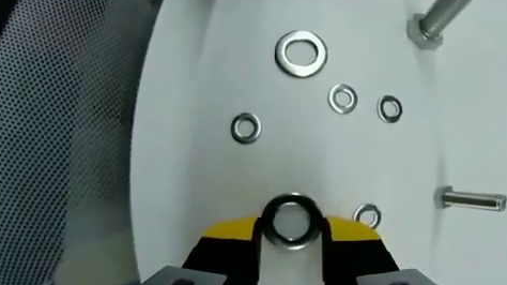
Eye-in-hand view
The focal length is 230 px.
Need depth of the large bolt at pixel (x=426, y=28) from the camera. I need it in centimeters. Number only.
13.8

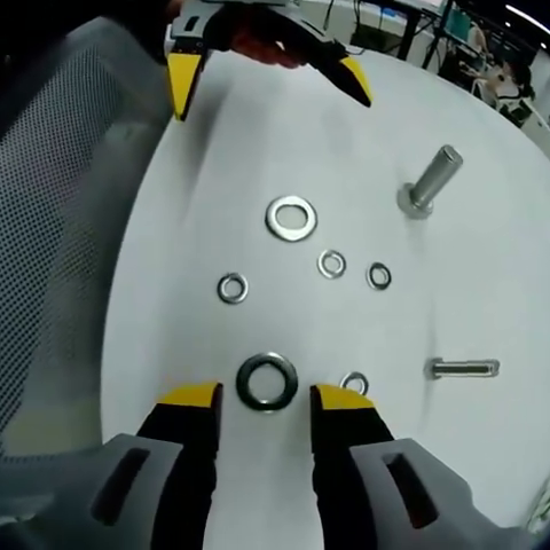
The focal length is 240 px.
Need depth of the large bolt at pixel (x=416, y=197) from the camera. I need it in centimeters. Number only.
14.8

